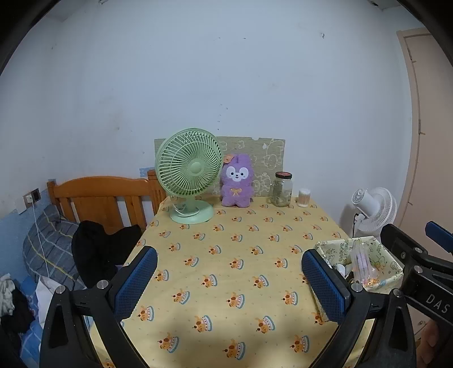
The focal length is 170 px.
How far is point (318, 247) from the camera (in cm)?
32.4
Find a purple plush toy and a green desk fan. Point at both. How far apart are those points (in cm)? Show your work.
Purple plush toy: pixel (236, 175), depth ~ 70.4 cm
Green desk fan: pixel (189, 160), depth ~ 47.9 cm
Difference across the image ~ 14.5 cm
Depth difference = 70.4 - 47.9 = 22.5 cm
Straight-line distance = sqrt(difference across the image**2 + depth difference**2) = sqrt(14.5**2 + 22.5**2) = 26.8 cm
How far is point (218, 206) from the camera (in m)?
0.738
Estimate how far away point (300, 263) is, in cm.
41.1
